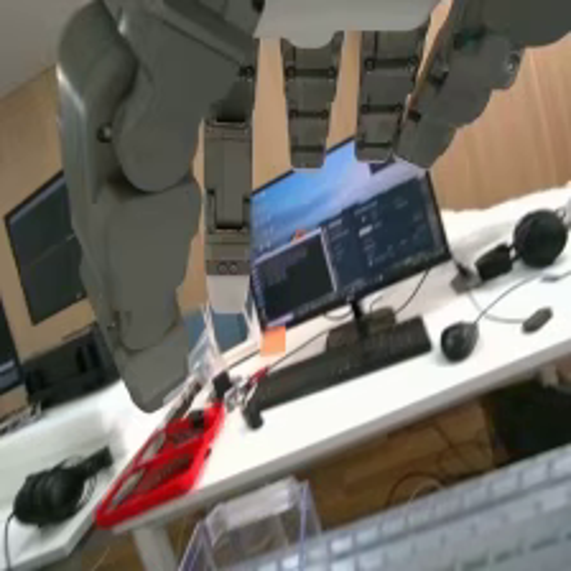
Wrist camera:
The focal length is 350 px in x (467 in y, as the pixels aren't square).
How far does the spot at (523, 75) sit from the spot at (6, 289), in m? Just about 3.814 metres.
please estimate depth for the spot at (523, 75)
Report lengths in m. Around 2.231 metres.
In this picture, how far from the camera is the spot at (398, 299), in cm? Maybe 108.0 centimetres.
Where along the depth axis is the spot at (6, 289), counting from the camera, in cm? Approximately 261.6 centimetres.
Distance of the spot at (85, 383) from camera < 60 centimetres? no
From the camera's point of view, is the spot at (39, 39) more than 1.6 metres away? yes
